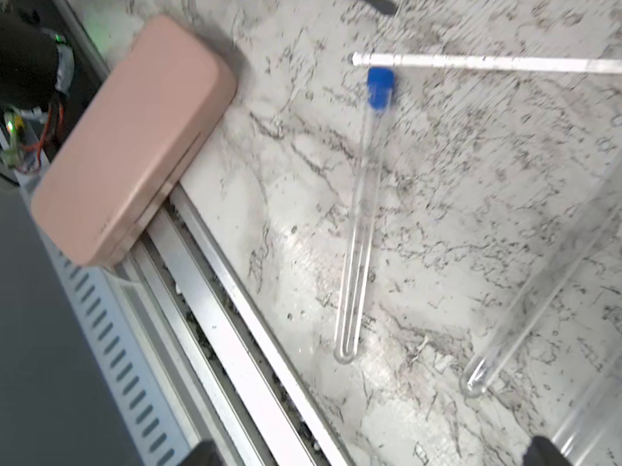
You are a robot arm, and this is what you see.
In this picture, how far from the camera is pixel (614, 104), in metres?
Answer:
0.193 m.
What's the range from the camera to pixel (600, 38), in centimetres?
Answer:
19.8 cm.
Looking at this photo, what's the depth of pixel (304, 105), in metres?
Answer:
0.277 m.
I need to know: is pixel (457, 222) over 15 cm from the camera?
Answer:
Yes.
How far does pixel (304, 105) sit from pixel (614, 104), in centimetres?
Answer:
17.6 cm.
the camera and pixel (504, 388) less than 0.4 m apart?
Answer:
Yes.
